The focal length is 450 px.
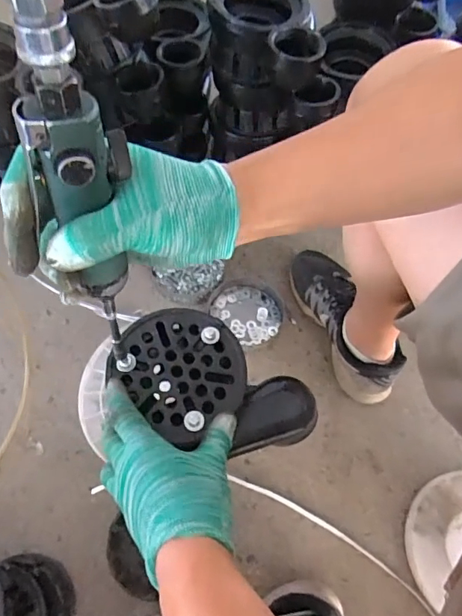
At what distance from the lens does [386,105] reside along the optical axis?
11.99 inches

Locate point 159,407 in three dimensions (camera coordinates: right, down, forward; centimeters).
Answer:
(-6.8, 9.4, 42.9)

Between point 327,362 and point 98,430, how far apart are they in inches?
16.83

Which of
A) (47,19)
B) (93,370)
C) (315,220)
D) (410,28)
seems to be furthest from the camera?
(410,28)

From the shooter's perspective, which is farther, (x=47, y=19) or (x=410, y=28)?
(x=410, y=28)

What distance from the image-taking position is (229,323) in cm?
80.4

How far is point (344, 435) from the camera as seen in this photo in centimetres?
73.2

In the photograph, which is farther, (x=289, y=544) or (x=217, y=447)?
(x=289, y=544)

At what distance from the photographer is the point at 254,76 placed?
2.156ft

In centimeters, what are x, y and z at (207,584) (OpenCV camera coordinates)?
(-1.4, 16.5, 26.9)

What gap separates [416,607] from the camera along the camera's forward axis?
2.036ft

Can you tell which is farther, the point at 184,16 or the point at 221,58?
the point at 184,16

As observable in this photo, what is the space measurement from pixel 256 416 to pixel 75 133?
337 millimetres

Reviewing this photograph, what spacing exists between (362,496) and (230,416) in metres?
0.396

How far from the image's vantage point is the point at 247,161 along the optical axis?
0.302 metres

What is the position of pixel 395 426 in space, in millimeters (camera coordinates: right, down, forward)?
(272, 196, 745)

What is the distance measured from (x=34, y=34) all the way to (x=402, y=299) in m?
0.482

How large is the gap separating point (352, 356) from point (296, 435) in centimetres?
26.0

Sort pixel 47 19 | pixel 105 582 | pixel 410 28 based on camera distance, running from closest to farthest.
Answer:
pixel 47 19 → pixel 105 582 → pixel 410 28

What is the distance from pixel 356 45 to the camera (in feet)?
2.531

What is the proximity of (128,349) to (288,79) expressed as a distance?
0.456 metres

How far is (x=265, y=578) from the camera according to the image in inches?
24.95

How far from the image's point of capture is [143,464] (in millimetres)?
352
